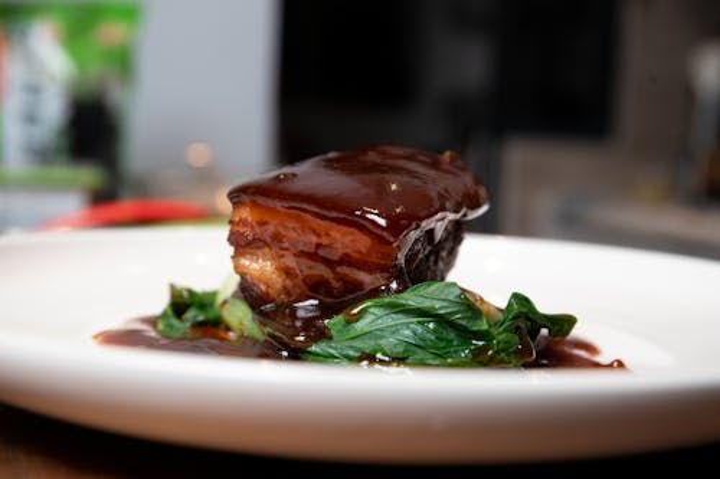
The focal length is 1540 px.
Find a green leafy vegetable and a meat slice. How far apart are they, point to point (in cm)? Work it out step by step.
Green leafy vegetable: pixel (439, 328), depth ≈ 45.0 cm
Meat slice: pixel (349, 232), depth ≈ 45.0 cm
Gap across the image ≈ 3.9 cm
Depth gap = 45.0 - 45.0 = 0.0 cm
Distance = √(gap across the image² + depth gap²) = √(3.9² + 0.0²) = 3.9 cm
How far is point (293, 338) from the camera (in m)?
0.46
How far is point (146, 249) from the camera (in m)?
0.58
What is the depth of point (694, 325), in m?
0.50
